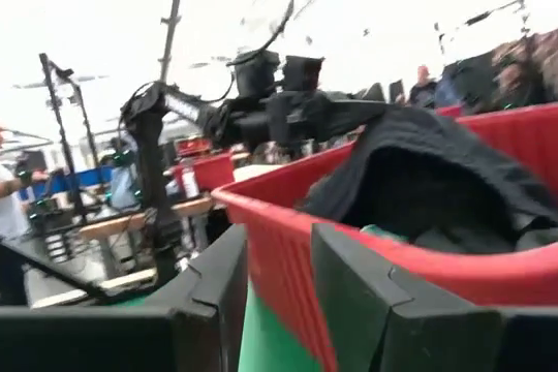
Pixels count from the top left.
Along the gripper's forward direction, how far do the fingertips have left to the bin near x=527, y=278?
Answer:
Approximately 2.0 cm.
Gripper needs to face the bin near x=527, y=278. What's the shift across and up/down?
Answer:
Right 10.7 cm, down 2.8 cm.
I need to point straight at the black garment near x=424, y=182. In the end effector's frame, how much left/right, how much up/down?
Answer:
Right 19.7 cm, down 7.5 cm.
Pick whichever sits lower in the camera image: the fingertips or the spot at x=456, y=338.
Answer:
The spot at x=456, y=338.
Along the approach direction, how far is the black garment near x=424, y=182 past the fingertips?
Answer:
Approximately 26.9 cm.
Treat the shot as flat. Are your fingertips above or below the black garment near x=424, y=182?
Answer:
Below.
